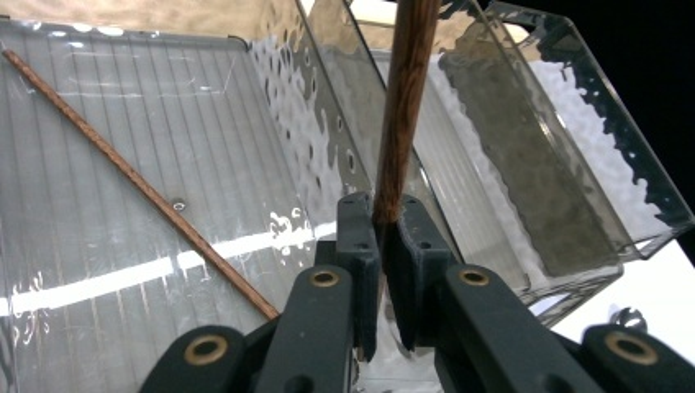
Compute the depth of the brown wooden stick near (402, 105) in camera coordinates. Use meters. 0.071
please estimate depth for point (102, 254)
Use meters. 0.175
What's the spatial distance between the brown wooden stick near (402, 105) and point (502, 272)? Use meters. 0.271
Tell me how far into the scene point (322, 89) sits, measured from the camera. Use meters. 0.196
Between point (238, 95) and point (502, 272), what's closest to the camera? point (238, 95)
Need depth of point (674, 189) from the camera. Use meters. 0.358
Depth comparison between point (340, 102) and point (249, 190): which is farther? point (249, 190)
Could you tell me how far apart point (238, 95) and point (674, 189) really are? Use meters. 0.428
